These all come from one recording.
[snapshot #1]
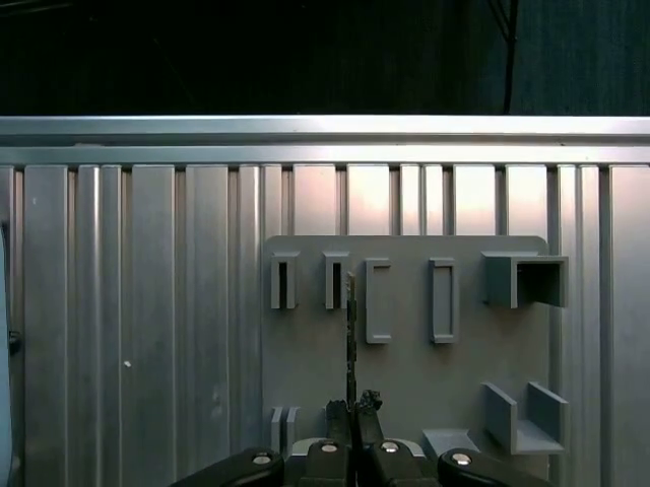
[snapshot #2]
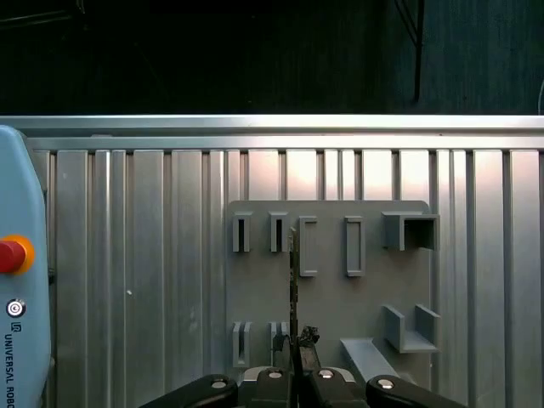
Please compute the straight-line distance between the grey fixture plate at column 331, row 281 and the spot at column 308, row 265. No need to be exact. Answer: About 3 cm.
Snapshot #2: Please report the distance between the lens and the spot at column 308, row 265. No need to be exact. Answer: About 33 cm.
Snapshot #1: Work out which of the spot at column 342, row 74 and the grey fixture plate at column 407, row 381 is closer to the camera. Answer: The grey fixture plate at column 407, row 381.
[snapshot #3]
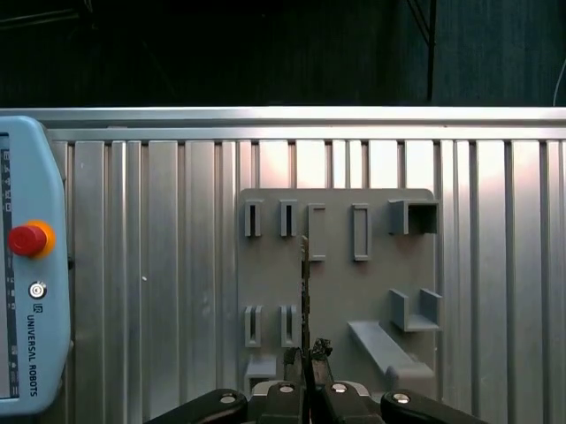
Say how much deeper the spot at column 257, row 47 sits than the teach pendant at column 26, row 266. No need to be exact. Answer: About 84 cm.
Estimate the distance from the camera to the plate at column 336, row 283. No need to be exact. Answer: About 37 cm.
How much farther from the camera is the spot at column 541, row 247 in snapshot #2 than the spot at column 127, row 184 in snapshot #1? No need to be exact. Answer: 5 cm.
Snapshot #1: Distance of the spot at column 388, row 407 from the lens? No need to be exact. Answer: About 29 cm.
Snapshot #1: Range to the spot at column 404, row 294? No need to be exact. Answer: About 29 cm.
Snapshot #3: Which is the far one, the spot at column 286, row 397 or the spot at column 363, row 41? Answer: The spot at column 363, row 41.
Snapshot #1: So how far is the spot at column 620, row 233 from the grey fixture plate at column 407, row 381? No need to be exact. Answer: About 20 cm.
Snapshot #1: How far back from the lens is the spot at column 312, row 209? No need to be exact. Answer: About 30 cm.
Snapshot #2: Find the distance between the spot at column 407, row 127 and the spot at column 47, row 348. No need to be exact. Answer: About 41 cm.
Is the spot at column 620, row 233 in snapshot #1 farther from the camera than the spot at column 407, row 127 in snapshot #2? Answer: No.
